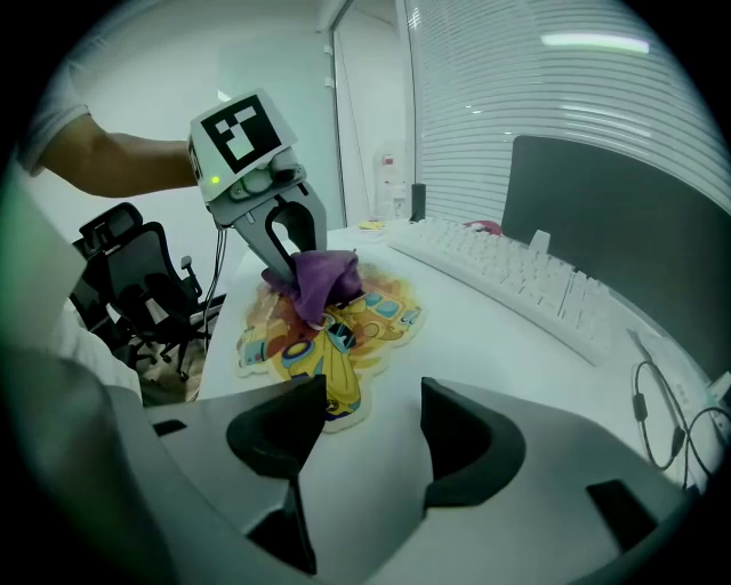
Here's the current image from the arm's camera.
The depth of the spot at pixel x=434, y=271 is 23.9 cm.
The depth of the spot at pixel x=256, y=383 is 11.1 cm.
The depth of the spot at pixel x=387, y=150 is 140.2 cm.
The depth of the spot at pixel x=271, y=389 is 7.4 cm.
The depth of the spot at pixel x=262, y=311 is 18.5 cm.
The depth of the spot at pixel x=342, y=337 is 14.9 cm.
